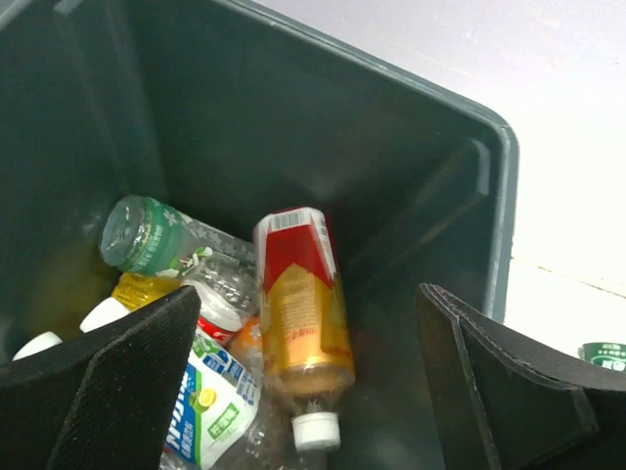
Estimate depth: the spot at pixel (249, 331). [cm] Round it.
37 centimeters
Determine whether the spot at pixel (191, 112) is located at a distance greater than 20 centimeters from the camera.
Yes
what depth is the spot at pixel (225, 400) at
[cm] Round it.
28 centimeters
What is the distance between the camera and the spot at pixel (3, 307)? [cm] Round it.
28 centimeters
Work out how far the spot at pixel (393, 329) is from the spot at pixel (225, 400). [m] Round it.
0.12 meters
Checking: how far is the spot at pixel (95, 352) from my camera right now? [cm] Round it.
9 centimeters
